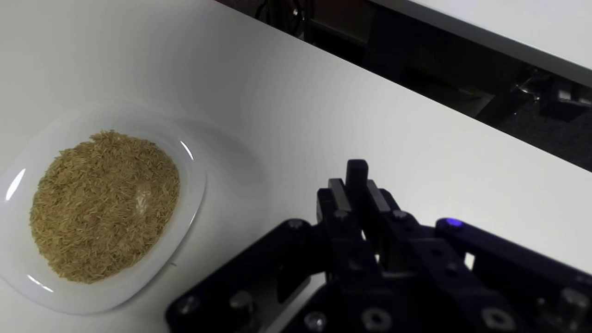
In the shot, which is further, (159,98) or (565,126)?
(565,126)

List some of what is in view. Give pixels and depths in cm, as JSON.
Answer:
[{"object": "white bowl", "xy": [191, 185], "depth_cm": 33.9}]

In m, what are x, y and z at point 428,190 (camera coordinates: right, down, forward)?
(0.151, 0.027, 0.347)

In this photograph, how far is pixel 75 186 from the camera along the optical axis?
0.35m

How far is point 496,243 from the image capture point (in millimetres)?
109

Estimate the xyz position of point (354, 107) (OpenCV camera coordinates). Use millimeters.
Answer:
(77, -73, 388)

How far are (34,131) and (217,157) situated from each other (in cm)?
23.6

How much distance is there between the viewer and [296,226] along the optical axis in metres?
0.12

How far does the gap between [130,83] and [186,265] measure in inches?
9.84

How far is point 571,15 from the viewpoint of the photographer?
417 millimetres

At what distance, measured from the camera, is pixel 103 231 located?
0.33 metres

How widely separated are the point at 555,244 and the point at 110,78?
21.77 inches

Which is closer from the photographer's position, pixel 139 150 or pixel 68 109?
pixel 139 150

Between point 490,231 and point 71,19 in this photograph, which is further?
point 71,19

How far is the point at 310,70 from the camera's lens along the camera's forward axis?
410 millimetres

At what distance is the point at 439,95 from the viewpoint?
0.85m

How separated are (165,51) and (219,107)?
0.400ft

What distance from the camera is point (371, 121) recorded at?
0.38m
